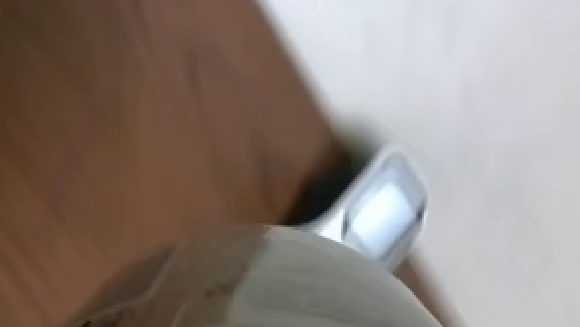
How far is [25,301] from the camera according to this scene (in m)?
0.413

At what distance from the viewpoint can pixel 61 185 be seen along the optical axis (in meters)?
0.444

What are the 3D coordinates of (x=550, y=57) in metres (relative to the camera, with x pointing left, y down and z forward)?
(-0.202, -0.081, 0.537)

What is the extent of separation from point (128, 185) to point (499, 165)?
34.7 cm

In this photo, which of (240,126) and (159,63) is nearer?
(159,63)

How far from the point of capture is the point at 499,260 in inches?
28.32

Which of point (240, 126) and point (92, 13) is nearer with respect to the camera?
point (92, 13)

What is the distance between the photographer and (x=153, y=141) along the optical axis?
50.8cm

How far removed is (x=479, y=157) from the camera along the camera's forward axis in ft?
2.078

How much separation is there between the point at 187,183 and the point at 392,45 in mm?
218

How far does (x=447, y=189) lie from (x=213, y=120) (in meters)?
0.262

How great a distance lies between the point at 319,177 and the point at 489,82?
181 millimetres

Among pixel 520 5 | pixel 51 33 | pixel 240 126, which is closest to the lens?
pixel 51 33

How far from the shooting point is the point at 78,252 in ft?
1.468

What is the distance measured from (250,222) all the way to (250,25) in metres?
0.177

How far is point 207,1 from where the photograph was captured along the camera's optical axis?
0.567 m

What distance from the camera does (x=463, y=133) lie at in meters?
0.623

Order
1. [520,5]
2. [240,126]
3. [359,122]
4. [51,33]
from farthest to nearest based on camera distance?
[359,122]
[240,126]
[520,5]
[51,33]

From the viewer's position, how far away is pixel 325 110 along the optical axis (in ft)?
2.218

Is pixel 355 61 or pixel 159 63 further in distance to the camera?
pixel 355 61

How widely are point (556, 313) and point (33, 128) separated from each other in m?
0.586

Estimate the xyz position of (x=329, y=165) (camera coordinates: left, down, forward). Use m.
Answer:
(-0.038, 0.003, 0.673)

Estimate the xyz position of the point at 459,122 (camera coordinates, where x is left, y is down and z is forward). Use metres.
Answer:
(-0.153, -0.036, 0.618)
